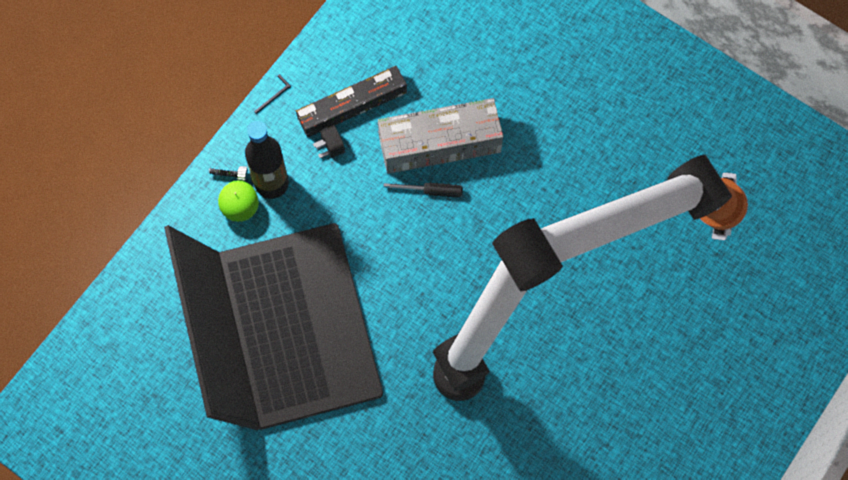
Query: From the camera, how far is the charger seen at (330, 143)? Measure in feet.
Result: 7.6
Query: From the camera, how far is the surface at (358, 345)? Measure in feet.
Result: 7.3
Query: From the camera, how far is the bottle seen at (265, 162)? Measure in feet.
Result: 7.2
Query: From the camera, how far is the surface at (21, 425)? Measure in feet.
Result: 7.2
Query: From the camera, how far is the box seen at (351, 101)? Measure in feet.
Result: 7.7
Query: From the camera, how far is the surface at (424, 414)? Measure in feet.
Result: 7.2
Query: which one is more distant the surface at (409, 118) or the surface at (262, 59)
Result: surface at (262, 59)
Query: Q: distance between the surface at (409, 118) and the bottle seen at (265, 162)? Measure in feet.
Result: 0.9
